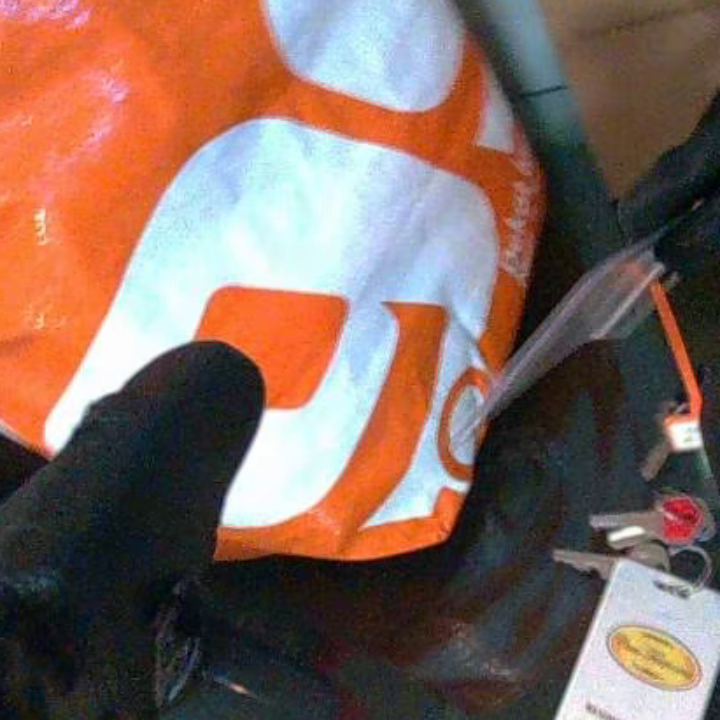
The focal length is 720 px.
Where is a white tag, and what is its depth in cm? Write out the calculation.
Pixel: (645, 671)
Edge pixels: (582, 649), (710, 697)
Apparent span = √((710 - 582)² + (697 - 649)²) = 137 px
Physical span ≈ 5.1 cm
Depth = focal length × physical span / apparent span = 720 × 5.1 / 137 = 26.8 cm
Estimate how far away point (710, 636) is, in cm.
27.6
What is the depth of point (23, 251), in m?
0.21
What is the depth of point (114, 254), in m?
0.23
